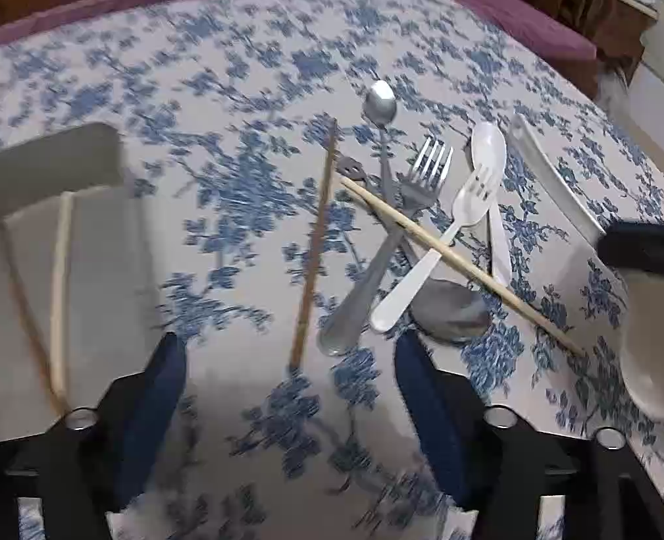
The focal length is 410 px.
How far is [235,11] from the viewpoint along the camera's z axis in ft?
1.498

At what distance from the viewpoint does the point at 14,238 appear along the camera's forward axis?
0.696ft

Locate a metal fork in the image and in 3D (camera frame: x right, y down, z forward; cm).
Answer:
(391, 242), at (3.7, -1.7, 24.7)

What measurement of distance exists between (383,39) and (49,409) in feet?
1.618

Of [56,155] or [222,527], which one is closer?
[222,527]

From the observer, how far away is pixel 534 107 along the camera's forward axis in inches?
15.19

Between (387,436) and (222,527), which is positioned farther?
(387,436)

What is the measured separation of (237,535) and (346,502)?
0.050 m

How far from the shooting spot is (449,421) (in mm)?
84

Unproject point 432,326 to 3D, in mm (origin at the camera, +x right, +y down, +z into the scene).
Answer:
(53, 30, 209)

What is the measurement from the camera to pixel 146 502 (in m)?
0.147

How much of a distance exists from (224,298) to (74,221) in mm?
121

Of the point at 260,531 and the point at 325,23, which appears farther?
the point at 325,23

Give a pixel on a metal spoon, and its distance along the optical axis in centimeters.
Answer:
[379, 111], 31.8 centimeters

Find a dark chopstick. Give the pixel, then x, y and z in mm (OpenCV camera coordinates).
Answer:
(315,242), at (-10, -17, 243)

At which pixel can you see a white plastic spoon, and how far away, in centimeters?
(483, 176), 29.3 centimeters

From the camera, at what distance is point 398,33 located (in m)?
0.454

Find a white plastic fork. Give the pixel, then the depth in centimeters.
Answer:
[408,288], 22.4 centimeters

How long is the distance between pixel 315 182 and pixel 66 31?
1.583 feet

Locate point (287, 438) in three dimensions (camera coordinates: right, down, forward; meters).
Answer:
(-0.019, 0.078, 0.176)

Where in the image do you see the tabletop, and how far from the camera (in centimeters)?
(226,65), 36.0 centimeters

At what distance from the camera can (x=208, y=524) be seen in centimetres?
14.8

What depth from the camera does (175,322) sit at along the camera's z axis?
0.202 m
